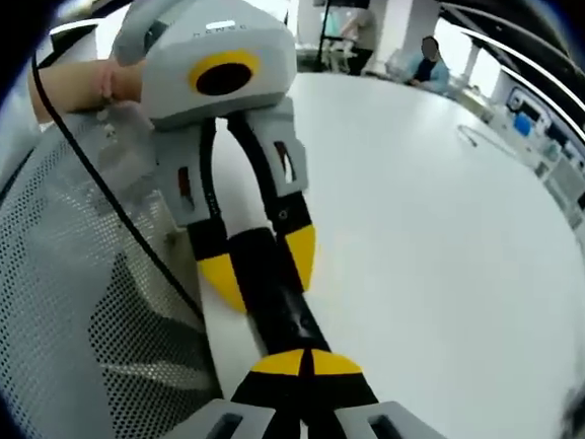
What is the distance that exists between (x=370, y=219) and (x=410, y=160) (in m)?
0.157

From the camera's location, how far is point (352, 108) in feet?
1.293

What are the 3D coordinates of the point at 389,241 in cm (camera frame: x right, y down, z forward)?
(9.2, 2.0, 18.9)

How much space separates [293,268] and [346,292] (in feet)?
0.166

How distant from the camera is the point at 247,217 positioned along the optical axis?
0.196m

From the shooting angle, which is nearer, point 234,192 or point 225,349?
point 225,349

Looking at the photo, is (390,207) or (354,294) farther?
(390,207)

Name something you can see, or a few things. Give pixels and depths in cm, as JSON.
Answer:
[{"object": "remote", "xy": [271, 294], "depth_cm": 13.7}]

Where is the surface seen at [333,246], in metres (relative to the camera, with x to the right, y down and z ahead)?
(0.035, 0.024, 0.183)

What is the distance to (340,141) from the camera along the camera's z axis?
297 millimetres

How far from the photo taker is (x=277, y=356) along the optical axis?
86 millimetres

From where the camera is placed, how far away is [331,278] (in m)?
0.165

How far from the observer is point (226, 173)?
236 millimetres

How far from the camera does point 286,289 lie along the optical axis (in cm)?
14.0

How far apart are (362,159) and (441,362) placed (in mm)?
252

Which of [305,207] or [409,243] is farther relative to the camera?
[409,243]

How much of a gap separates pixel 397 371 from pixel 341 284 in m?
0.085

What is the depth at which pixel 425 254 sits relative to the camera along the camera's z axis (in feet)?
0.595
